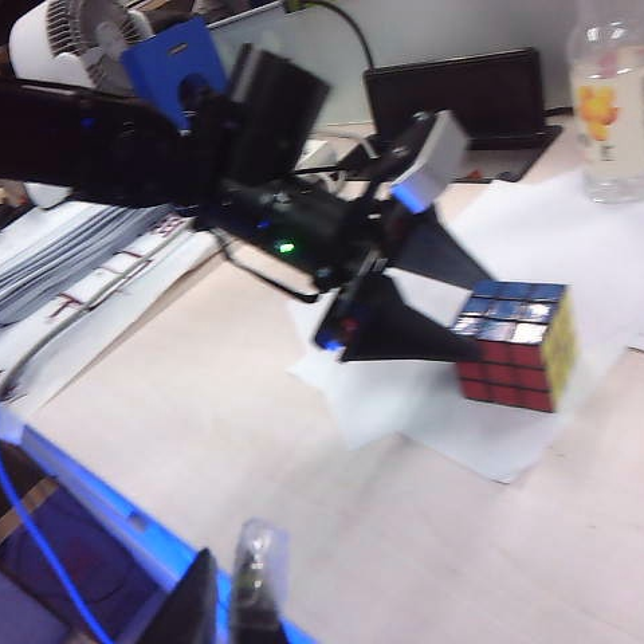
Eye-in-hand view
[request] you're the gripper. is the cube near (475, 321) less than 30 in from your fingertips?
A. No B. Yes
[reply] B
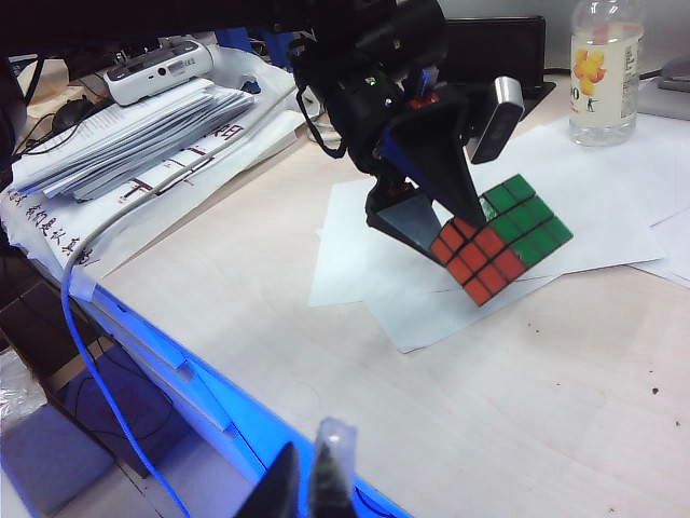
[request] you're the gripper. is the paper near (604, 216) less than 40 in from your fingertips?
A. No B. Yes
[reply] B
